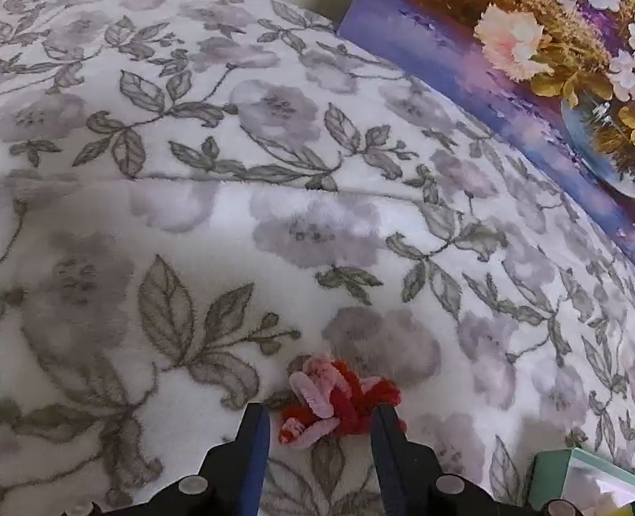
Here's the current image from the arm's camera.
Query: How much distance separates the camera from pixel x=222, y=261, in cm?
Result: 18.7cm
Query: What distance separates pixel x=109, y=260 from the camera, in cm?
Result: 16.6cm
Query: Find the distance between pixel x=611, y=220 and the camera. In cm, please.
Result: 36.2cm
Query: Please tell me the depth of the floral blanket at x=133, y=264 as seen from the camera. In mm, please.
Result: 170mm
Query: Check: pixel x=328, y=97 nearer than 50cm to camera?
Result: Yes
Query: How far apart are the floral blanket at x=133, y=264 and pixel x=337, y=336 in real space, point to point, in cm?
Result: 10.8cm
